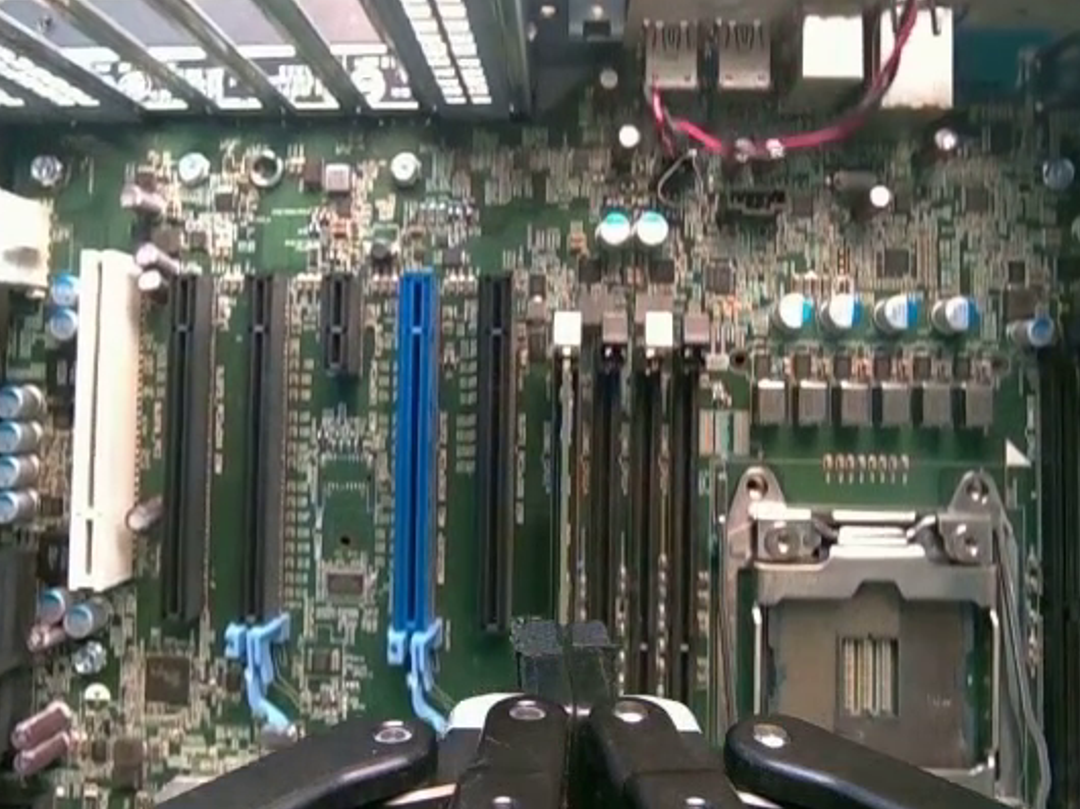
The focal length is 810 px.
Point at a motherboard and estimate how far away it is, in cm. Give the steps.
Pixel: (433, 388)
Opposite edges: (38, 455), (1037, 438)
Size in pixels = √((1037 − 38)² + (455 − 438)²) = 999 px
True size ≈ 26.6 cm
Depth = focal length × true size ÷ size in pixels = 810 × 26.6 ÷ 999 = 21.6 cm
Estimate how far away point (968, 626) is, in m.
0.202
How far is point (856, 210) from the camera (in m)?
0.209
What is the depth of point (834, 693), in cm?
20.3
